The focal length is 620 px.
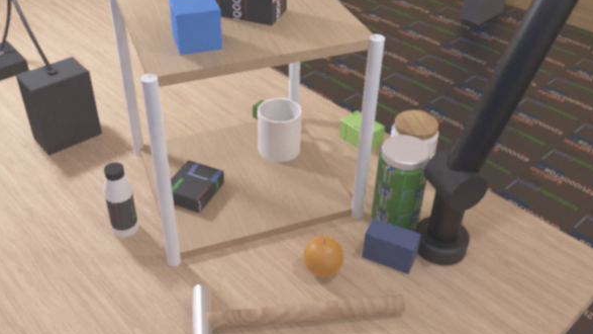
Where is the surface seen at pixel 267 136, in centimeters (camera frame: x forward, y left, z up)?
(112.0, 5.3, 5.5)

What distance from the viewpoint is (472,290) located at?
0.947m

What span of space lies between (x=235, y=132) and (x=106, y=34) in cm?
56.2

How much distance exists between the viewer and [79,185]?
3.630 feet

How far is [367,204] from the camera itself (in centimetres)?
108.8

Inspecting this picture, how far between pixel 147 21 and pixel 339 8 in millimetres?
284

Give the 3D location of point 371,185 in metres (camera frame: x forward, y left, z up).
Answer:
(1.128, -0.134, -0.033)

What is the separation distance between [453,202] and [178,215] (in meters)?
0.441

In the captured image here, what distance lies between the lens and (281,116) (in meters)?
1.177

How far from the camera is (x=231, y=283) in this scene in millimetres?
943

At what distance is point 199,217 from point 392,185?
0.319 meters

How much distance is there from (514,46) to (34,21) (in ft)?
4.183

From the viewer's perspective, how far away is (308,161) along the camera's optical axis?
1.153 metres

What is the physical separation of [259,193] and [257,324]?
0.269 meters

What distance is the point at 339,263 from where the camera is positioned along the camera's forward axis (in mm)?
935

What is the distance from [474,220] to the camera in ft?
3.497

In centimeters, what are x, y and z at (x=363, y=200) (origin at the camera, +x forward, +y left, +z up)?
(104.0, -11.0, -5.6)

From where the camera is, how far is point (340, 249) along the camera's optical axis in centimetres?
94.1
